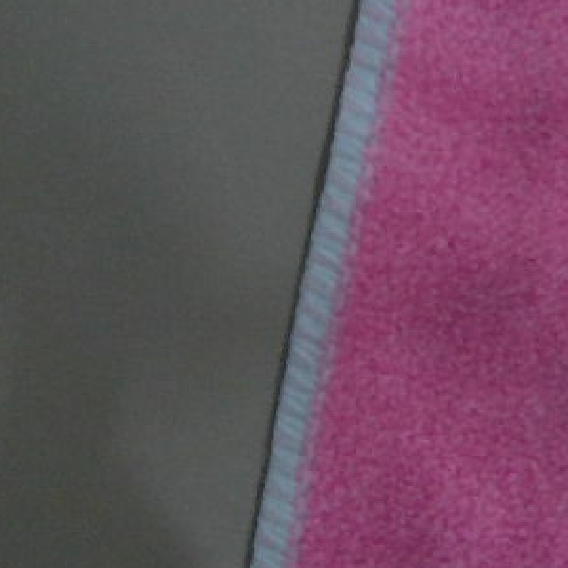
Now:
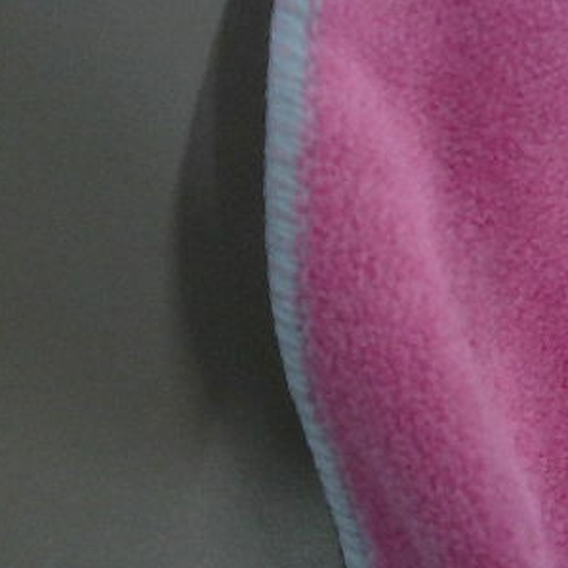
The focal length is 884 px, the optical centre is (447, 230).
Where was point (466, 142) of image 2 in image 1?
out of view
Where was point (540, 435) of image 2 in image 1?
out of view
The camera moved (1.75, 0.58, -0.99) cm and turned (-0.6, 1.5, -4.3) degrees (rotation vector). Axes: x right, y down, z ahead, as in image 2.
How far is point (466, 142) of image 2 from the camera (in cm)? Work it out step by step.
In image 1: out of view, so can't triangulate
Depth by eye ≈ 16.0 cm
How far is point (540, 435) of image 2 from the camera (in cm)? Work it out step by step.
In image 1: out of view, so can't triangulate
Depth by eye ≈ 16.6 cm
